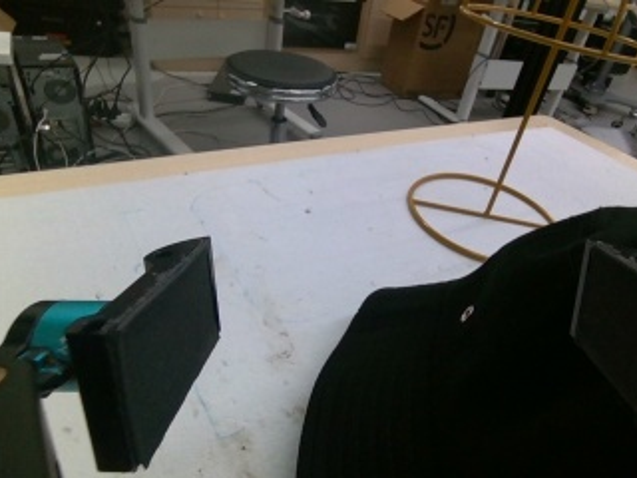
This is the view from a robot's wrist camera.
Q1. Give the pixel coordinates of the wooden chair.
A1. Not in the image

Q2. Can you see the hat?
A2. Yes

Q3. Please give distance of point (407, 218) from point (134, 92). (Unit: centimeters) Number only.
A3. 189.1

